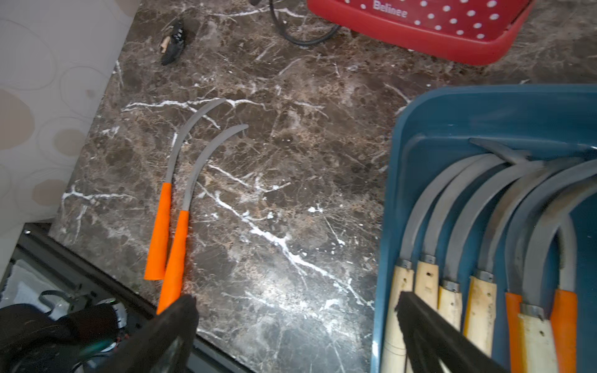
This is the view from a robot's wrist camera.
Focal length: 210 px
Query: Is distance camera to pixel <160, 307> smaller than 80 centimeters?
Options: No | Yes
Result: Yes
Query: From the camera, how far is pixel <385, 343>?
Options: 23.1 centimeters | 11.7 centimeters
Result: 23.1 centimeters
Query: depth of pixel <321, 255>
Options: 16.7 centimeters | 28.4 centimeters
Result: 28.4 centimeters
Query: Report the depth value at pixel <286, 68>.
Options: 57.3 centimeters | 161.8 centimeters | 96.3 centimeters | 34.1 centimeters
Result: 34.1 centimeters
Query: From the camera's viewpoint, is pixel <289, 218> closer in than pixel <407, 332>?
Options: Yes | No
Result: No
Query: Camera-to-pixel <222, 261> range?
Options: 31.8 centimeters | 51.6 centimeters
Result: 31.8 centimeters
